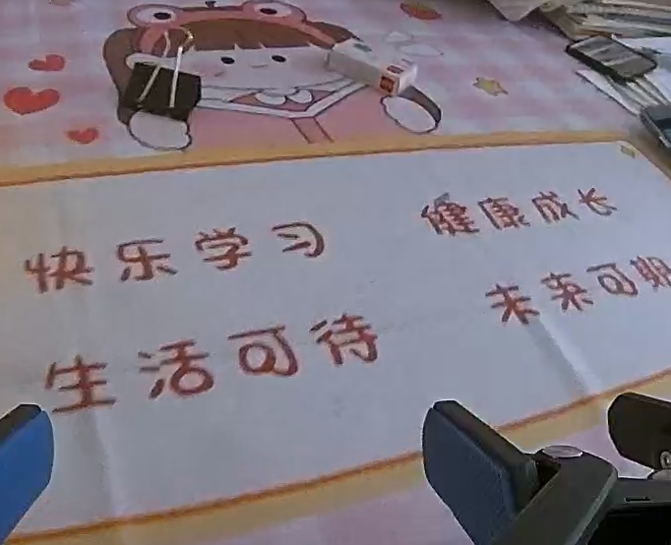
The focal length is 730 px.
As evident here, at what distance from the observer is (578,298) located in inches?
13.97

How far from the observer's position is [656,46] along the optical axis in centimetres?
64.0

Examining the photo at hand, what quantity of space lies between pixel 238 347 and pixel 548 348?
14.0 centimetres

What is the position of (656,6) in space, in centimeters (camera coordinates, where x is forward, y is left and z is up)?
(63.9, -32.2, 25.3)

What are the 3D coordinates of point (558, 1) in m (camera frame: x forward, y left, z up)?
(0.621, -0.210, 0.244)

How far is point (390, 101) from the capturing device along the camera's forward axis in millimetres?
466

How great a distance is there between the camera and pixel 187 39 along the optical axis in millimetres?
484

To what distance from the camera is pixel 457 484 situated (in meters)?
0.13

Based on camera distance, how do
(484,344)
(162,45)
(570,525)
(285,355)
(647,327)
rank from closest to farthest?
(570,525) → (285,355) → (484,344) → (647,327) → (162,45)

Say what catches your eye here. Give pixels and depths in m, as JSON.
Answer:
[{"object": "small white box", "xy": [373, 69], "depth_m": 0.471}, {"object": "black clip", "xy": [160, 90], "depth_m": 0.401}, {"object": "desk mat", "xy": [238, 170], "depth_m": 0.375}]

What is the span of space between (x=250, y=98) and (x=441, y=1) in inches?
11.63

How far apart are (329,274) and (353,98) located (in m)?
0.17

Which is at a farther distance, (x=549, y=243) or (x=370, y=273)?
(x=549, y=243)

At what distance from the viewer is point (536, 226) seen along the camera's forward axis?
0.40 meters

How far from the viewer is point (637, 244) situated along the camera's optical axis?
1.320ft

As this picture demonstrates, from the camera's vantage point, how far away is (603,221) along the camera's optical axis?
41.2 centimetres

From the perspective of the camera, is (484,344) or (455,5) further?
(455,5)

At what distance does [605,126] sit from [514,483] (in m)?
0.47
